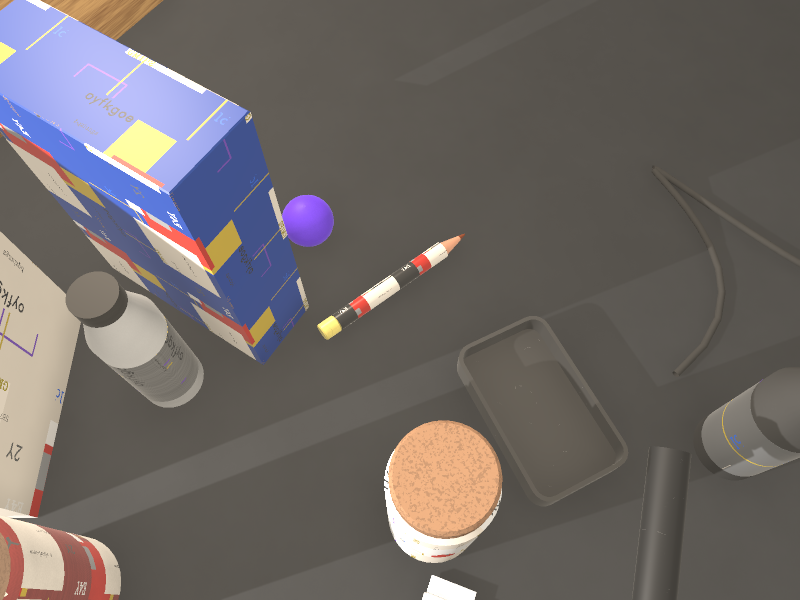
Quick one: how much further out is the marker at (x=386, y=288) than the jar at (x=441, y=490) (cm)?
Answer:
approx. 20 cm
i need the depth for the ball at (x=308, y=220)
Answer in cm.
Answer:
approx. 51 cm
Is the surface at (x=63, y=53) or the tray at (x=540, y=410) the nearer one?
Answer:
the surface at (x=63, y=53)
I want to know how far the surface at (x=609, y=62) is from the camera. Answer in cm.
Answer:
approx. 64 cm
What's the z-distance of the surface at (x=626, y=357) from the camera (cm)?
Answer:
approx. 50 cm
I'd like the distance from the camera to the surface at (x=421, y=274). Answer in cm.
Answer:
approx. 53 cm
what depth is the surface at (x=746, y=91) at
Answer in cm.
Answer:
approx. 62 cm
